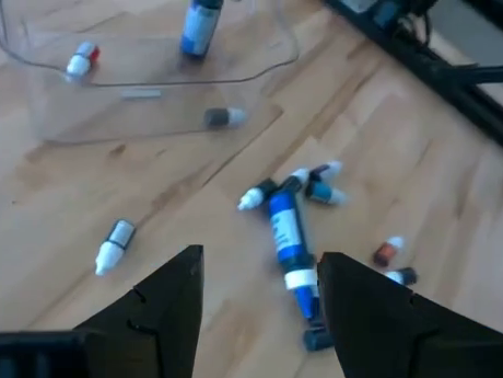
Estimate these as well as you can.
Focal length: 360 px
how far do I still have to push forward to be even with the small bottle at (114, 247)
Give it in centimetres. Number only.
16.0

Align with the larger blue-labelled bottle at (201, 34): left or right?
left

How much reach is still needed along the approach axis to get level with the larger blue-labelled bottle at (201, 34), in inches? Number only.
13.8

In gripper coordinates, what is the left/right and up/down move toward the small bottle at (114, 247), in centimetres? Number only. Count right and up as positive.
(-10.7, -7.8)

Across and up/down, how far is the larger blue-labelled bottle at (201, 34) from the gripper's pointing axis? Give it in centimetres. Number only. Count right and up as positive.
(-4.7, 9.7)

